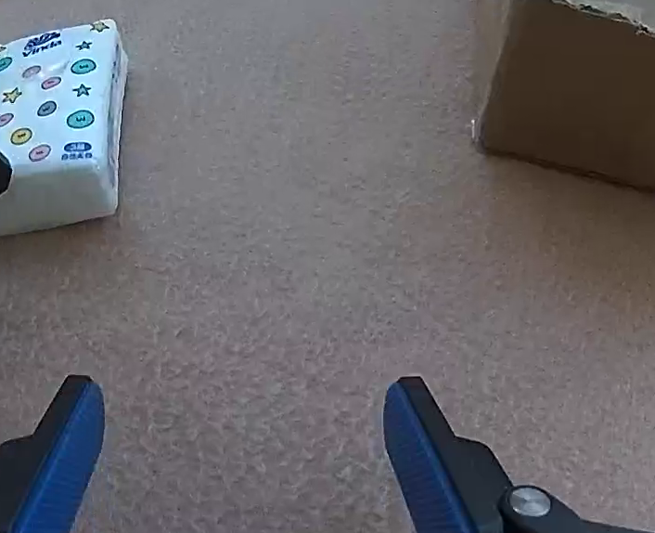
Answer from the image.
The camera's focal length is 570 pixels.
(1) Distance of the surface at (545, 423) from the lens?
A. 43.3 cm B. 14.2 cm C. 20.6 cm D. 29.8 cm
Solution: B
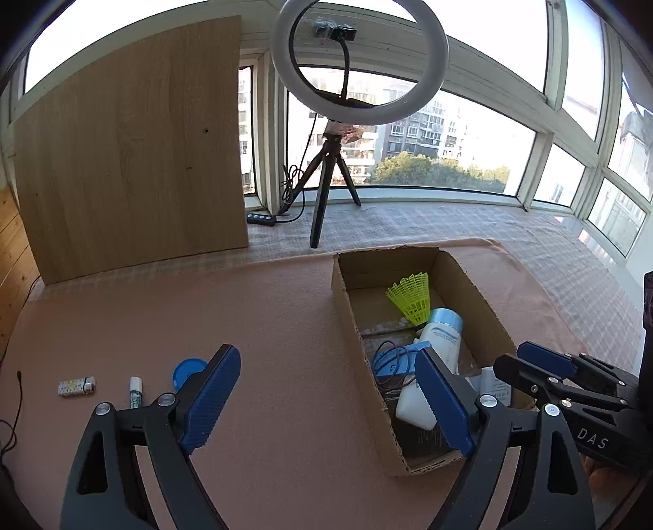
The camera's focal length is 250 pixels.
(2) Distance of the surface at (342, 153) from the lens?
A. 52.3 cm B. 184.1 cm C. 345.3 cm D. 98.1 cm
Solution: A
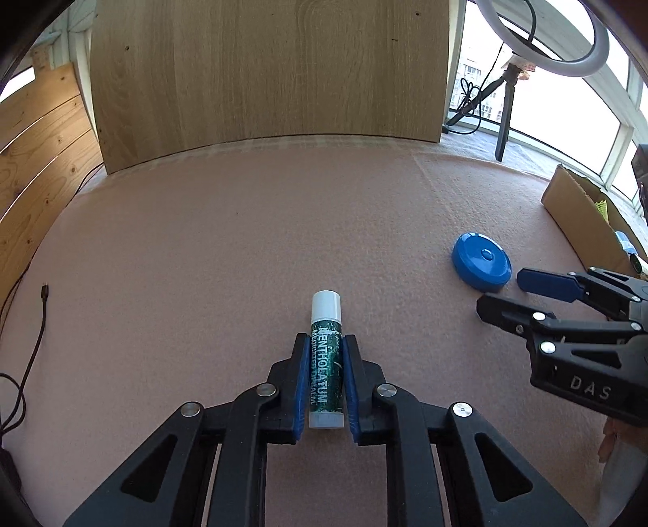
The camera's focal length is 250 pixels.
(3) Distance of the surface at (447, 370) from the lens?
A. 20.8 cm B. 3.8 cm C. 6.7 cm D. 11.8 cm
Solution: D
